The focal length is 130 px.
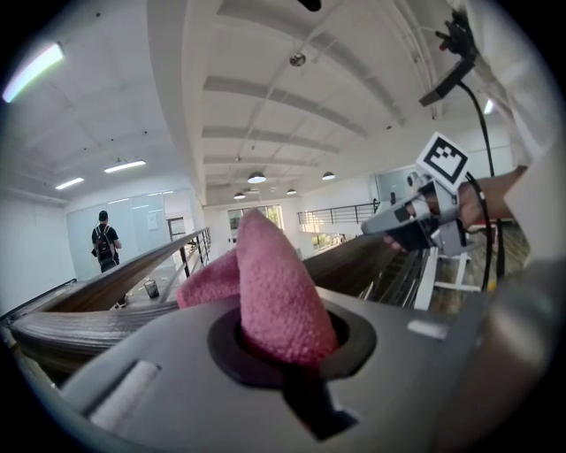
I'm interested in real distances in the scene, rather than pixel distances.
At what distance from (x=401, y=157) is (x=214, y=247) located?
8.619 meters

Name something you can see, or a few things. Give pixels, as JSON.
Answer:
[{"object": "cloth", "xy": [269, 295]}, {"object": "handrail", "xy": [349, 264]}]

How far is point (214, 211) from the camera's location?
659.3 centimetres

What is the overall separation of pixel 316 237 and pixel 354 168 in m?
5.350

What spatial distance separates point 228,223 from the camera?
6982mm

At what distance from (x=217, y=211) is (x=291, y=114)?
575.0 cm

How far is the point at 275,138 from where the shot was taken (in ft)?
12.733

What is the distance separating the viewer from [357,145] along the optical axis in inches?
184.74

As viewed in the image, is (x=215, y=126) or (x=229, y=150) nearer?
(x=215, y=126)

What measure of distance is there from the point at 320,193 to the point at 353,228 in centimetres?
266.0

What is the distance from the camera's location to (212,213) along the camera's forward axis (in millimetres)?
6535

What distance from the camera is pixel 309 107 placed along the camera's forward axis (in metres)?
2.685

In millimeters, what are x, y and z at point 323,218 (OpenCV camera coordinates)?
(2179, -126, 7187)

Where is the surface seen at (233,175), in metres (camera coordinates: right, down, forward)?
(-2.404, -2.157, 6.010)

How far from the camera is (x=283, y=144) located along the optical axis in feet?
13.599

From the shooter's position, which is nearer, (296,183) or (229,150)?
(229,150)

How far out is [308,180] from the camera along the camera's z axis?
7.430 m
